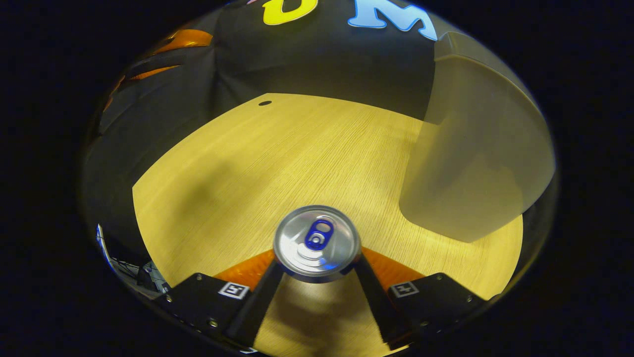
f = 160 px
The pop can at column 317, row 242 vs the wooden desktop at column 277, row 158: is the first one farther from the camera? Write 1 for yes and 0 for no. 0
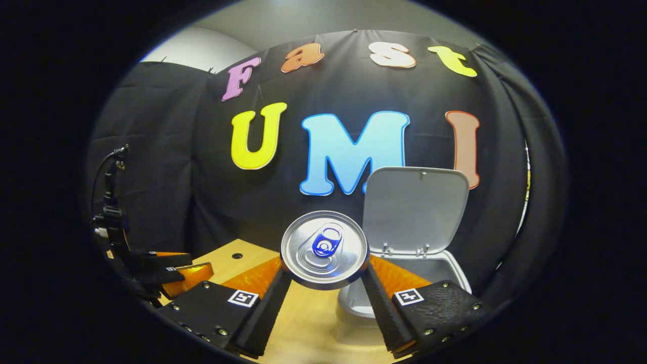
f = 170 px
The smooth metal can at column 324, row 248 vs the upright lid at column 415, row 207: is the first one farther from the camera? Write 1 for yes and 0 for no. 0
